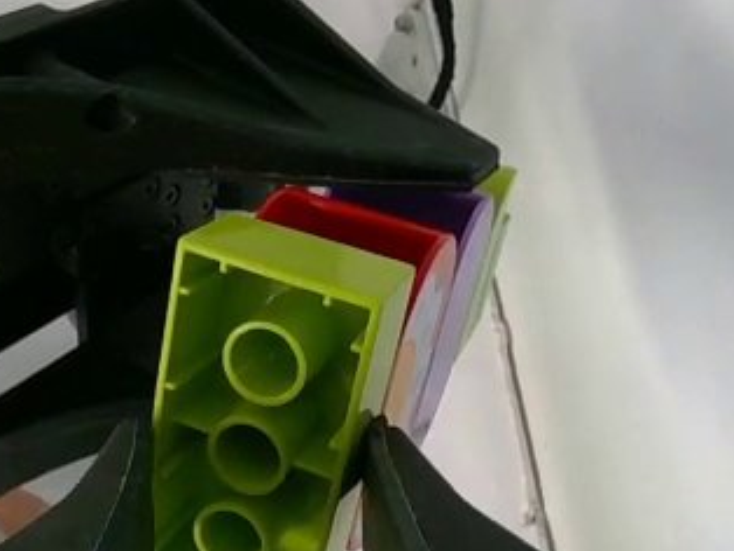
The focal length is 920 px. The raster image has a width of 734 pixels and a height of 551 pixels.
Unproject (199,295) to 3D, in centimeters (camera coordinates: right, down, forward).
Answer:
(-2.5, 0.3, 13.6)

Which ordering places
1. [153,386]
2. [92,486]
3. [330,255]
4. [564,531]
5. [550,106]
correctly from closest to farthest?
[92,486]
[330,255]
[153,386]
[564,531]
[550,106]

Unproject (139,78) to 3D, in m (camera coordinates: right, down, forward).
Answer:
(-0.049, -0.042, 0.196)

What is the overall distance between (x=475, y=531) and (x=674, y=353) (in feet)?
0.93

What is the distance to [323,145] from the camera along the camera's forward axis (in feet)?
0.62

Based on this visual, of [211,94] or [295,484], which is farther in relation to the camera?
[211,94]

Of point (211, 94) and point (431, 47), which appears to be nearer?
point (211, 94)

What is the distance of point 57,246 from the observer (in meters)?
0.22

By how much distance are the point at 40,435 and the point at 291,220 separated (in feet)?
0.32

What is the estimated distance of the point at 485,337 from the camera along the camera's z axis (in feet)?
1.59

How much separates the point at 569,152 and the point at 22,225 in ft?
0.95

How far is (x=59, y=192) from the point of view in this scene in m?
0.21

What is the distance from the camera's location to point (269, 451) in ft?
0.47

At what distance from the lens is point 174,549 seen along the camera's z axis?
14.6cm

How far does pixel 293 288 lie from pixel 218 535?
0.04 m

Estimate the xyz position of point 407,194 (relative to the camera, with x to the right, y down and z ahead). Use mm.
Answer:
(8, -17, 197)

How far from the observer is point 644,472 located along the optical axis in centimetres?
37.2

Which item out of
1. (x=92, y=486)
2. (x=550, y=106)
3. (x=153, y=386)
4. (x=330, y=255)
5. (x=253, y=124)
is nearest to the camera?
(x=92, y=486)

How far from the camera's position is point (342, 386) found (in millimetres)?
139

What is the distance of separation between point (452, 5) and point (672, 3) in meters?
0.19

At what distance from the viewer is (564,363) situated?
42.7cm

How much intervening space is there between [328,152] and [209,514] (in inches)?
3.17

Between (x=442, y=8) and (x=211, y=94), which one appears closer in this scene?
(x=211, y=94)
